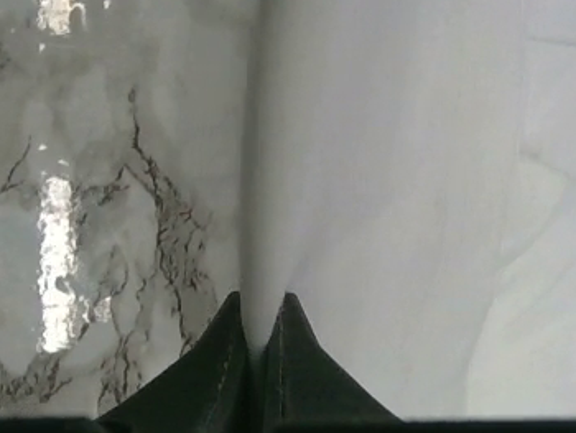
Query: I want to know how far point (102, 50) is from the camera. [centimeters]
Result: 20.1cm
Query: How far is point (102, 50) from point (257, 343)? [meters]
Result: 0.122m
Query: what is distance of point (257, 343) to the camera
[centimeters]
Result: 12.0cm
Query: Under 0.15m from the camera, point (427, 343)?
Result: no
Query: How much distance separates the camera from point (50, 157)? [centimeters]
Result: 20.5cm
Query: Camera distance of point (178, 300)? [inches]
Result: 8.6in
